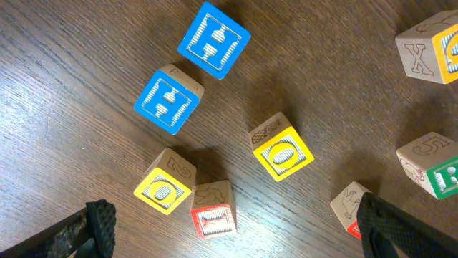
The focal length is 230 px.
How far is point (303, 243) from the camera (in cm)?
22.1
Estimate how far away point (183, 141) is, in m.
0.181
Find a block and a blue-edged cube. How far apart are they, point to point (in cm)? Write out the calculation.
Block: at (217, 38), depth ≈ 12.5 cm
Blue-edged cube: at (170, 96), depth ≈ 13.6 cm
Gap in the image plane ≈ 4.1 cm
Depth gap = 13.6 − 12.5 = 1.1 cm
Straight-line distance = √(gap in the image plane² + depth gap²) = √(4.1² + 1.1²) = 4.2 cm
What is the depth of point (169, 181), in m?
0.158
